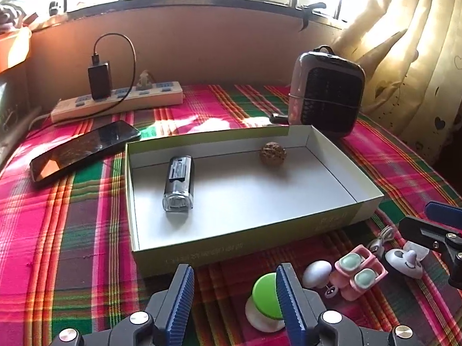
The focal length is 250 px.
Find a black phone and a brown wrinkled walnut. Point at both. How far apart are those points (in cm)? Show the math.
Black phone: at (105, 140), depth ≈ 29.2 cm
Brown wrinkled walnut: at (273, 155), depth ≈ 27.5 cm
Gap in the image plane ≈ 21.9 cm
Depth gap = 29.2 - 27.5 = 1.7 cm
Total distance = √(gap in the image plane² + depth gap²) = √(21.9² + 1.7²) = 22.0 cm
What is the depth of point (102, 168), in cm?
26.6
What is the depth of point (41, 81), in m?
0.398
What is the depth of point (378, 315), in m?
0.167
